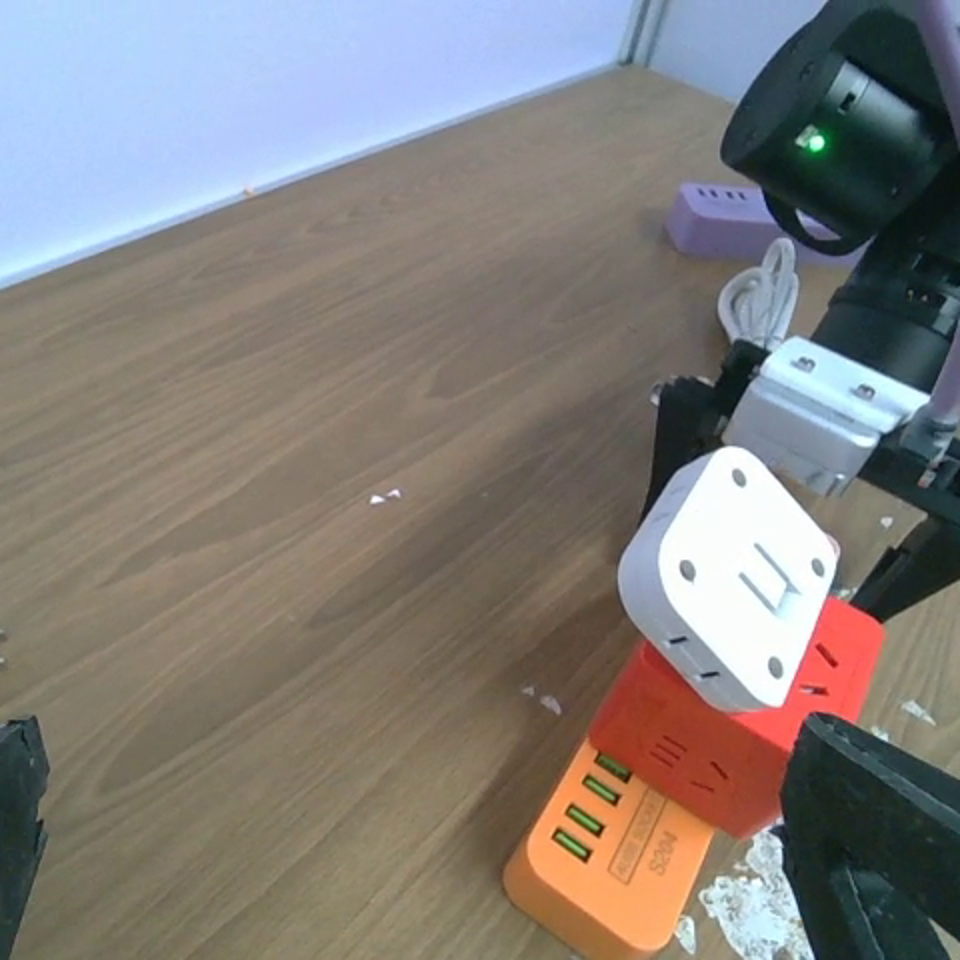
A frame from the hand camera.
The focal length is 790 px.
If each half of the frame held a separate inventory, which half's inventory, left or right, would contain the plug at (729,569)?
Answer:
right
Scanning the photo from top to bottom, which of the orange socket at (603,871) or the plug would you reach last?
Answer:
the orange socket
